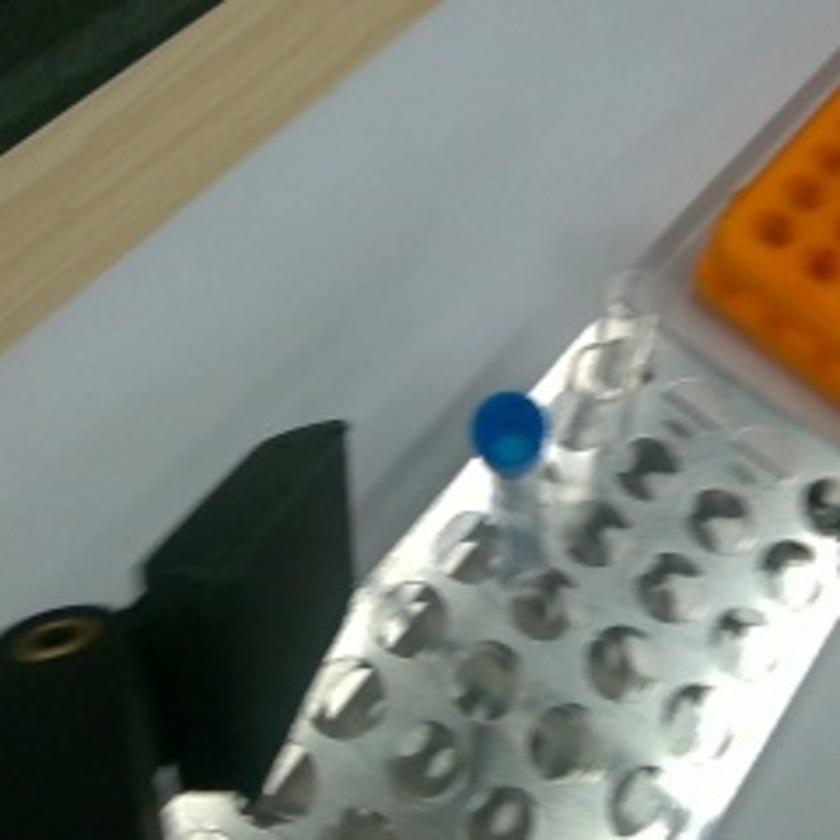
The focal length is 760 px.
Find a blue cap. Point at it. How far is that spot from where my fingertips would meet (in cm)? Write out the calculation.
Where the fingertips would meet: pixel (601, 463), depth ≈ 11.2 cm
Blue cap: pixel (509, 428), depth ≈ 15.6 cm
Forward = object depth − fingertip depth = 15.6 − 11.2 = 4.4 cm
Right of the fingertips ≈ -1.5 cm
Down from the fingertips ≈ -0.5 cm
Distance = √(forward² + right² + down²) = √(4.4² + (-1.5)² + (-0.5)²) = 4.7 cm
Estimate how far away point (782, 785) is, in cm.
24.9
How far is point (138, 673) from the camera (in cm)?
6.3
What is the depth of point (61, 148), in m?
0.34
